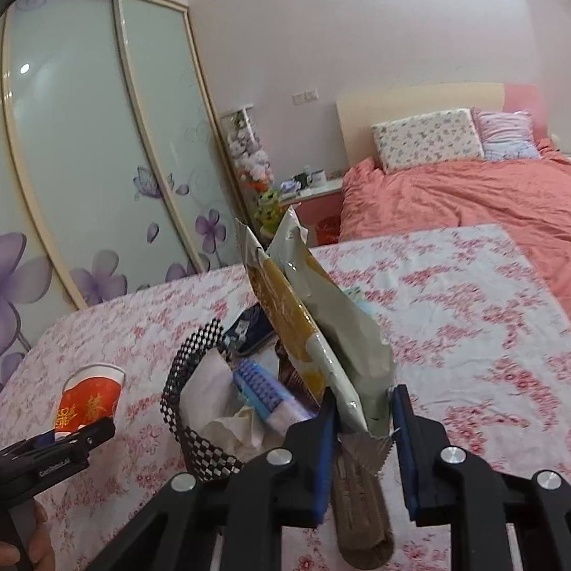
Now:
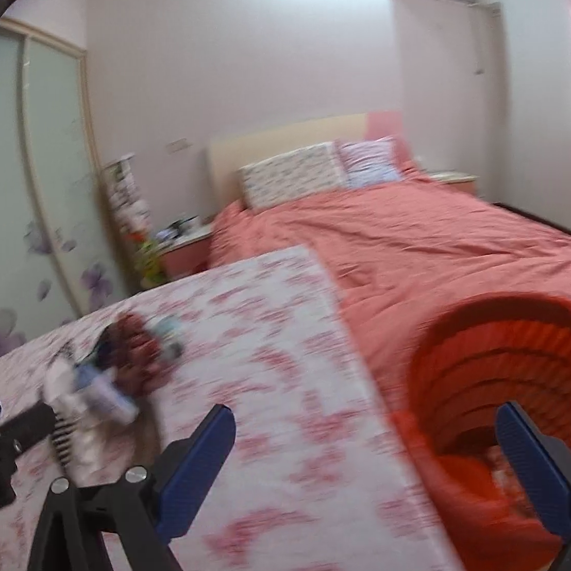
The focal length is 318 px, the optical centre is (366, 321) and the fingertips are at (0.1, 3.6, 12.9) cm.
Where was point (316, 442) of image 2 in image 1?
out of view
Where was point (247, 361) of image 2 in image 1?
[484, 378]
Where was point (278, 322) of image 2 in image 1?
[508, 327]
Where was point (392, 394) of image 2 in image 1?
out of view
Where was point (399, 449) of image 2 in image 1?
out of view
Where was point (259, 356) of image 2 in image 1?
[498, 373]
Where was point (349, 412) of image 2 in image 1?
out of view
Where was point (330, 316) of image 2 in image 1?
[570, 330]
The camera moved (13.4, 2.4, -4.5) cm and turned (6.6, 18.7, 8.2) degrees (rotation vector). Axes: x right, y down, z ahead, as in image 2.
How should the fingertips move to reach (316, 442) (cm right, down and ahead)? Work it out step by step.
Same point in image 1: out of view, so can't triangulate
Depth by eye ≈ 20.4 cm
Right of the camera ≈ -3.4 cm
Down from the camera ≈ 8.3 cm
Offset = (right, down, depth) − fingertips = (-3.4, 8.3, 20.4) − (0.1, 3.6, 12.9) = (-3.5, 4.7, 7.5) cm
If I closed now, would that point be between the fingertips? no
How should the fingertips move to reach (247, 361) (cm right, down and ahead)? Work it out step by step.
Same point in image 1: (484, 378)
Lens distortion: too large to triangulate
Depth by eye ≈ 28.4 cm
Right of the camera ≈ -11.2 cm
Down from the camera ≈ 3.8 cm
Offset = (right, down, depth) − fingertips = (-11.2, 3.8, 28.4) − (0.1, 3.6, 12.9) = (-11.3, 0.2, 15.5) cm
If I closed now, would that point be between the fingertips? no
